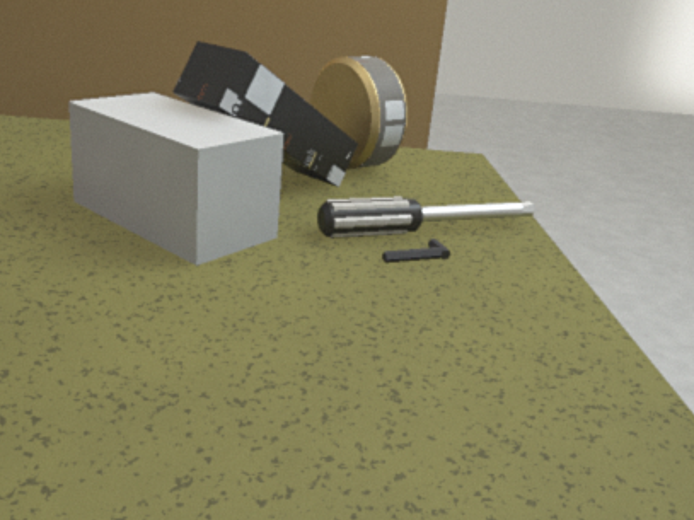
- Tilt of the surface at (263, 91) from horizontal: 90 deg
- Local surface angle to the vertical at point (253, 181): 0 deg
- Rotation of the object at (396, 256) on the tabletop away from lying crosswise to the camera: 22 deg
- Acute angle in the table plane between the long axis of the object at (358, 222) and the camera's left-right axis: 21 deg
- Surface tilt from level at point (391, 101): 66 deg
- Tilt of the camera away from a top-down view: 66 deg
